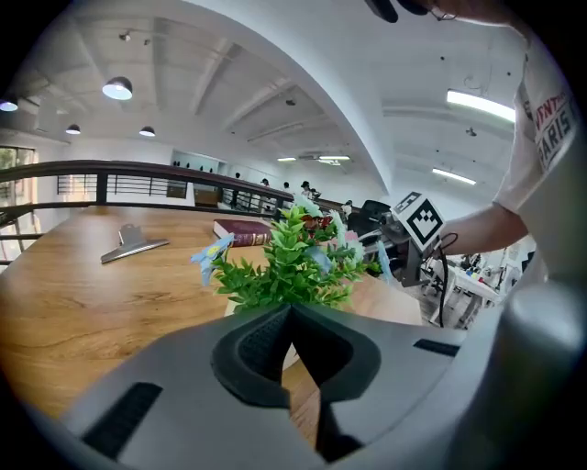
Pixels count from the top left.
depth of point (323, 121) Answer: approx. 306 centimetres
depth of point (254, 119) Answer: approx. 370 centimetres
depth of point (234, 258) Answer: approx. 34 centimetres
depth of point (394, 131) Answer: approx. 244 centimetres
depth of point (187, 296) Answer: approx. 18 centimetres
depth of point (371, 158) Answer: approx. 224 centimetres
